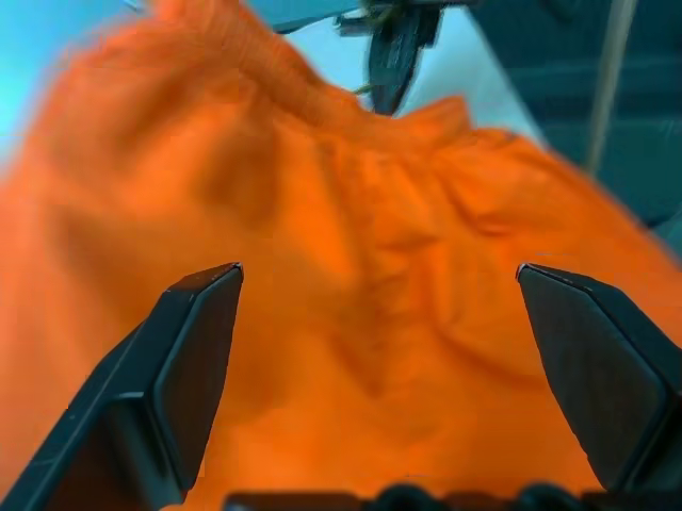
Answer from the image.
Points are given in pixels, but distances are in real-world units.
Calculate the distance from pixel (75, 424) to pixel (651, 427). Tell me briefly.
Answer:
That's roughly 84 mm.
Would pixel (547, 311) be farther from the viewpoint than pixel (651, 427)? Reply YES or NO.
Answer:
YES.
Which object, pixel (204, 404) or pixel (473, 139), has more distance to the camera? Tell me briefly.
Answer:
Pixel (473, 139) is the farther one.
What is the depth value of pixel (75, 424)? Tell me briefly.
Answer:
It's about 56 mm away.
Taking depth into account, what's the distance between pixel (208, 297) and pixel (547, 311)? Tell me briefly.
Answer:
Roughly 74 mm.
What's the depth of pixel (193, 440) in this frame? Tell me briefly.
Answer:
Approximately 72 mm.
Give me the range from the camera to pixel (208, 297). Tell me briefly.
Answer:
Close to 79 mm.
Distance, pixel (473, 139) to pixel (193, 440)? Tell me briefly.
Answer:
approx 285 mm
